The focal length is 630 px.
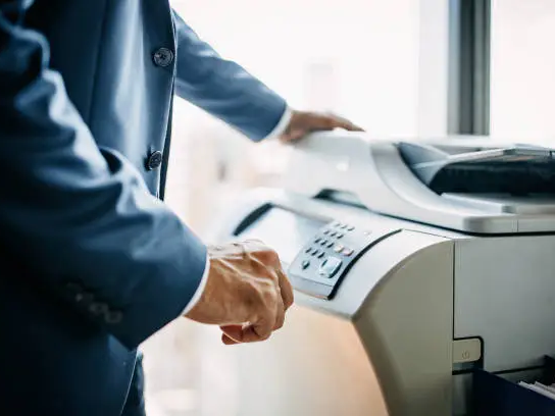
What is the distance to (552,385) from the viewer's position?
67 centimetres

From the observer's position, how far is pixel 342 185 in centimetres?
96

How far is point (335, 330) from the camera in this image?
722 mm

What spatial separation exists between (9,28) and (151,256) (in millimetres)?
199

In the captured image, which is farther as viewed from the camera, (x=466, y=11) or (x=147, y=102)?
(x=466, y=11)

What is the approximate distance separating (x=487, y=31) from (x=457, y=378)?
3.95 feet

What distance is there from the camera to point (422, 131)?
178cm

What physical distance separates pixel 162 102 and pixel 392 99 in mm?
1285

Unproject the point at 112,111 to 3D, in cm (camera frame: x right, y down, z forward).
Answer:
(-15, -9, 57)

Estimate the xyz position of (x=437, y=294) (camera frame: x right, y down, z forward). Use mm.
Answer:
(171, 92, 674)

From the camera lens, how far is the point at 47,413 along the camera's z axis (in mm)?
560

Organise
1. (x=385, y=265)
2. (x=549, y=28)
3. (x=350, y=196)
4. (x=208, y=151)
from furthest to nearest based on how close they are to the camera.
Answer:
(x=208, y=151) → (x=549, y=28) → (x=350, y=196) → (x=385, y=265)

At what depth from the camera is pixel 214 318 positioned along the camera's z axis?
563mm

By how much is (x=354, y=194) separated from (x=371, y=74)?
0.95 metres

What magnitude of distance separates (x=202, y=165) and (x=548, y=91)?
896 millimetres

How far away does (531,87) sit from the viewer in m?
1.49

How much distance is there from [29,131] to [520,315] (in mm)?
552

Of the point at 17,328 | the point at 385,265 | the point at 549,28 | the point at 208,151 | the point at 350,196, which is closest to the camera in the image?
the point at 17,328

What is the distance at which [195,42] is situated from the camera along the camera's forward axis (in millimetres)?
962

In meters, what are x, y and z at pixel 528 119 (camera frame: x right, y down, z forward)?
(0.60, -0.21, 1.49)

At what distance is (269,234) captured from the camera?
3.32 ft
